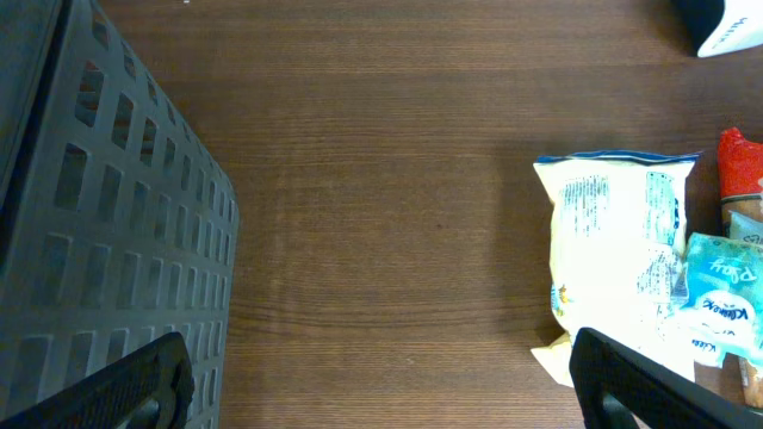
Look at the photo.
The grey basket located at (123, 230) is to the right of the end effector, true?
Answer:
No.
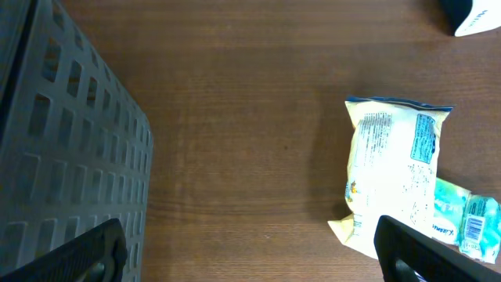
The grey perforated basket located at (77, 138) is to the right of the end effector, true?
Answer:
No.
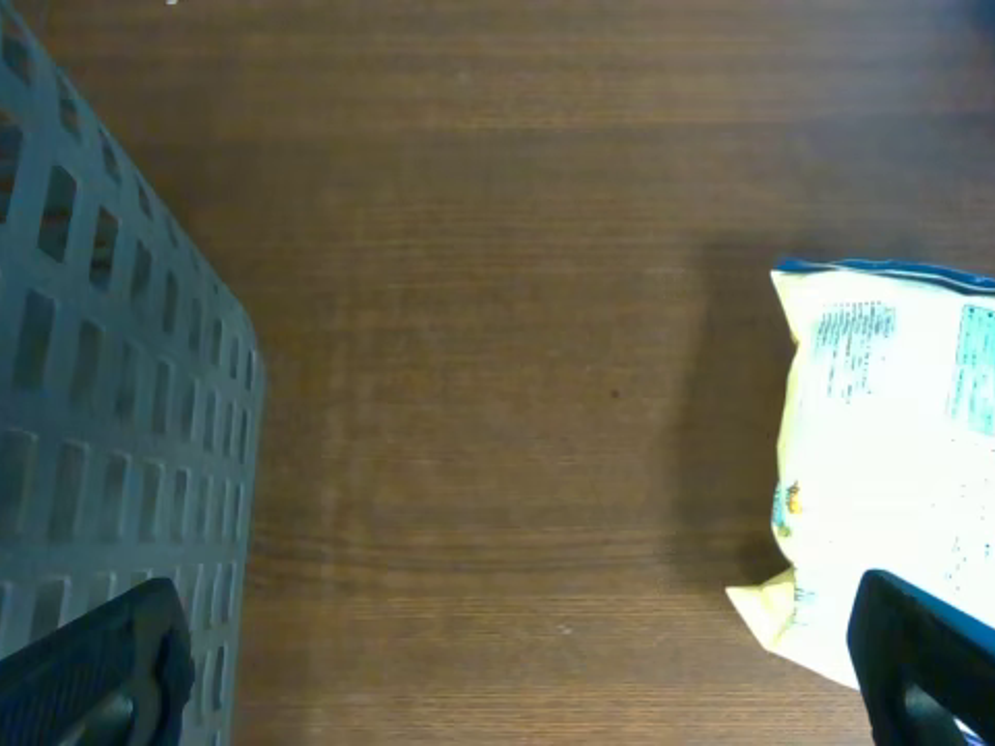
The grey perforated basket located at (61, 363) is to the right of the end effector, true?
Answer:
No.
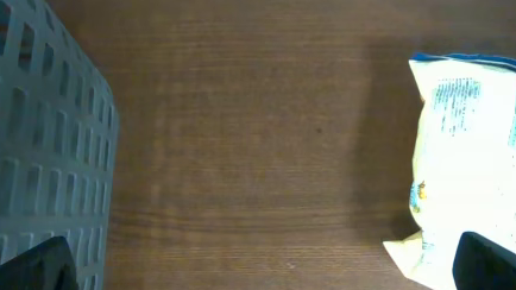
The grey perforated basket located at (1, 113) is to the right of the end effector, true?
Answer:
No.
